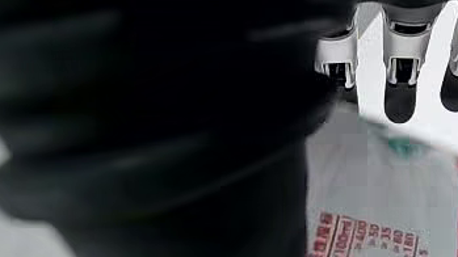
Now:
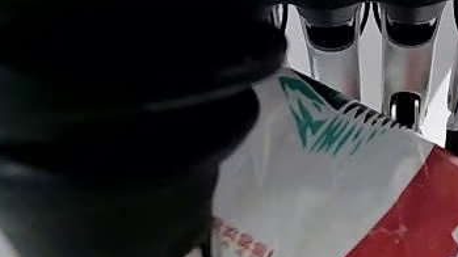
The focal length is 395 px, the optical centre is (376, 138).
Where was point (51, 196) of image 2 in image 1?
on the gripper
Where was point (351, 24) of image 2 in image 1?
on the gripper
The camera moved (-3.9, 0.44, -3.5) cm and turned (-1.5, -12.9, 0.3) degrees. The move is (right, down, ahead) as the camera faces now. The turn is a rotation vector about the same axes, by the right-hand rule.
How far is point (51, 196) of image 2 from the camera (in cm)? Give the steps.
Same point in image 1: it moves with the camera, so can't triangulate
Estimated depth ≈ 4.7 cm
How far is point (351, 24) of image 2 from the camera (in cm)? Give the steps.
Same point in image 1: it moves with the camera, so can't triangulate
Estimated depth ≈ 11.5 cm
